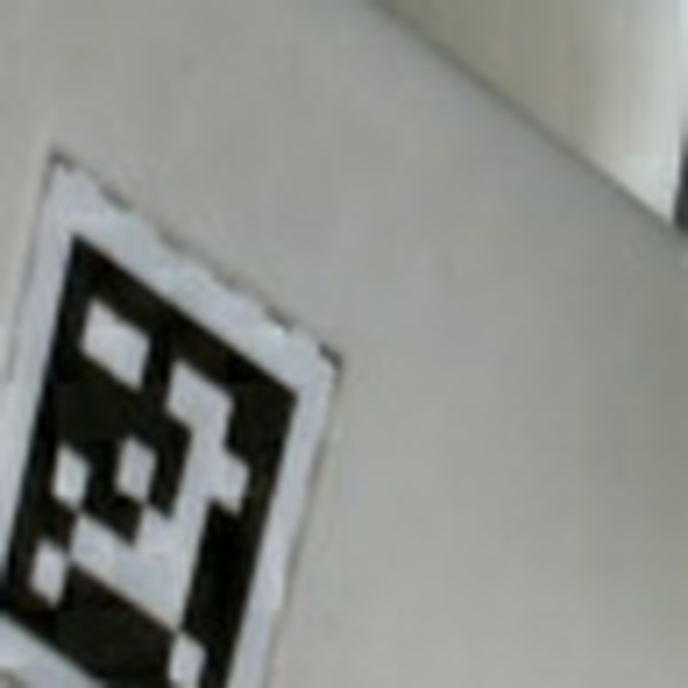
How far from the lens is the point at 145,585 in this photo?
3.65 inches

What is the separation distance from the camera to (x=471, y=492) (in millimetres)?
94

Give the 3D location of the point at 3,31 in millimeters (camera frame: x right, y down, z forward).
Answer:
(-26, -14, 87)

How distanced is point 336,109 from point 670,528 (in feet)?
0.11

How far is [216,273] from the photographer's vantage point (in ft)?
0.30

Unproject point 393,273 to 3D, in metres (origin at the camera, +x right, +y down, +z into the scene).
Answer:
(0.004, -0.003, 0.091)

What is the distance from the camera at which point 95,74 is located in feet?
0.29

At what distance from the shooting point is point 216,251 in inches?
3.55

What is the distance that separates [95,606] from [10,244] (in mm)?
18

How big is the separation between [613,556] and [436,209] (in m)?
0.02

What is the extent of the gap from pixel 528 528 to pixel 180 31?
37 millimetres

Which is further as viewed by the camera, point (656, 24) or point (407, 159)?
point (656, 24)

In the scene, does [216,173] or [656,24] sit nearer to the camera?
[216,173]

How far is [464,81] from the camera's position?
0.296 feet

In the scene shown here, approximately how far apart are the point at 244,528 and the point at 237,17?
0.077ft

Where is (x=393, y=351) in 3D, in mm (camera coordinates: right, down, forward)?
(4, 0, 92)

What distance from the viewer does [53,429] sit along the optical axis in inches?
3.57

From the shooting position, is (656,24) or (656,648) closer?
(656,648)

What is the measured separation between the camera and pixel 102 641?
9.3cm

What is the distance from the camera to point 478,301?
92mm
